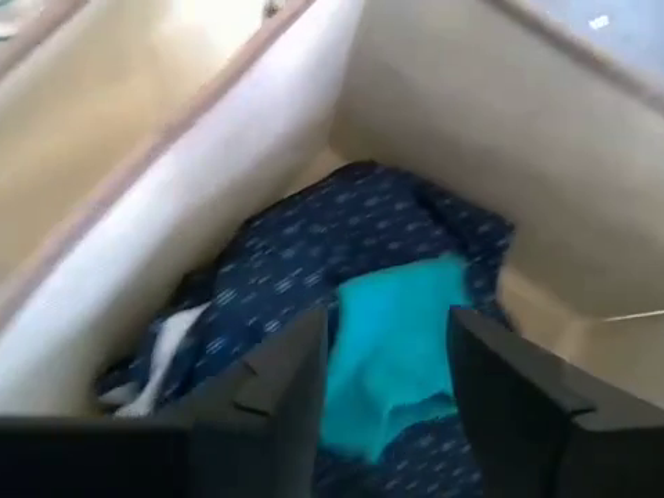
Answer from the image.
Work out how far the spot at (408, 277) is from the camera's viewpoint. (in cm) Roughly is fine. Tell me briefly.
25 centimeters, roughly.
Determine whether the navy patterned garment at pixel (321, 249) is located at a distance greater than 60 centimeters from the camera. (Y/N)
N
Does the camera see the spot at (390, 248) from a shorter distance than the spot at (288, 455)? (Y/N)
N
